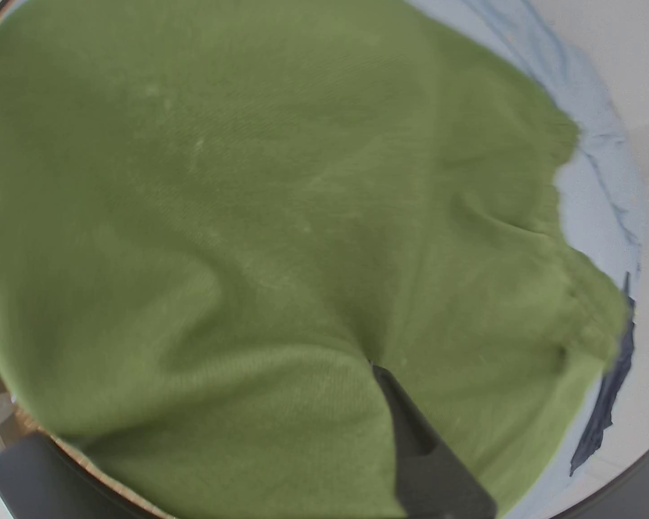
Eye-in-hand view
**Question:** Checking: how far is the surface at x=559, y=204 from my camera right now? Use a full sentence.
**Answer:** Seen from the camera, the surface at x=559, y=204 lies at a depth of 24 cm.

**Question:** Find the distance between the surface at x=551, y=165 and the surface at x=568, y=245. Use a full sentence.
**Answer:** The surface at x=551, y=165 and the surface at x=568, y=245 sit about 13 cm from each other.

**Question:** how far away is the surface at x=535, y=123 from the camera in this shot
Use a full sentence.
**Answer:** The camera sees the surface at x=535, y=123 at a depth of 22 cm.

**Question:** Work out how far the surface at x=552, y=176 is from the camera's viewpoint. Use a full sentence.
**Answer:** The estimated depth of the surface at x=552, y=176 from the camera is 24 cm.

**Question:** Tell me the distance between the surface at x=560, y=162 and the surface at x=559, y=204. Use a full sentence.
**Answer:** Taking depth into account, the surface at x=560, y=162 and the surface at x=559, y=204 are 8 cm apart.

